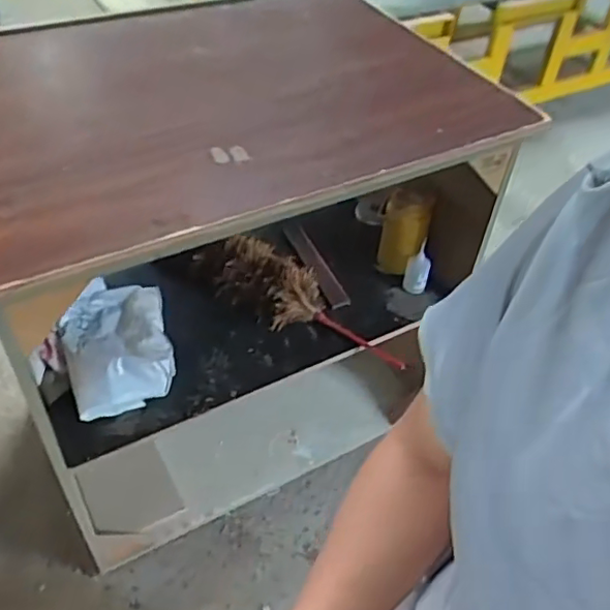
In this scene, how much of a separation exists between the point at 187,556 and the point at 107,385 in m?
0.539

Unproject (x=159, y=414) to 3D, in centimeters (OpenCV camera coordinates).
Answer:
(-26.5, 19.9, 114.5)

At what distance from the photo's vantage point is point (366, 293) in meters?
1.367

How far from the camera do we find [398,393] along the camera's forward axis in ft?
5.300

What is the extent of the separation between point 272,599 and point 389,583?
100.8 centimetres

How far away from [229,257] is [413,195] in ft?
1.325

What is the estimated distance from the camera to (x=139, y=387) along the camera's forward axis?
1119 millimetres

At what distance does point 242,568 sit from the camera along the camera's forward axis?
1.379 metres

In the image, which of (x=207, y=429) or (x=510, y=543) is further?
(x=207, y=429)

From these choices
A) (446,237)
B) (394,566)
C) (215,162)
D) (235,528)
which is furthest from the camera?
(235,528)

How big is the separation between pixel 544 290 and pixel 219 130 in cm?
94.1

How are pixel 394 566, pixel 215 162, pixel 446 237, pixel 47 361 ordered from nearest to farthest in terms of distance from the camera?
pixel 394 566 < pixel 215 162 < pixel 47 361 < pixel 446 237

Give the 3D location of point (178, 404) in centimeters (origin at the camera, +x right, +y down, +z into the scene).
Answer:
(-23.4, 18.4, 116.0)

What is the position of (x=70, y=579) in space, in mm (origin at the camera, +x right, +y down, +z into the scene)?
(-502, 588, 1348)

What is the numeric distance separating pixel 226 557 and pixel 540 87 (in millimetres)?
2248

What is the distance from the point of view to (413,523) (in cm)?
45.0

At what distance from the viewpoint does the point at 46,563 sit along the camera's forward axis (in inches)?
54.09

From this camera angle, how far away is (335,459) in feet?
5.245

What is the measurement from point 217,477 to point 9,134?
2.971ft

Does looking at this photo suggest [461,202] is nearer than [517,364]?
No

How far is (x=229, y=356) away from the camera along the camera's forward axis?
4.087 feet

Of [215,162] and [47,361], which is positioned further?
[47,361]

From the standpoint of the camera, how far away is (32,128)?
0.939 metres
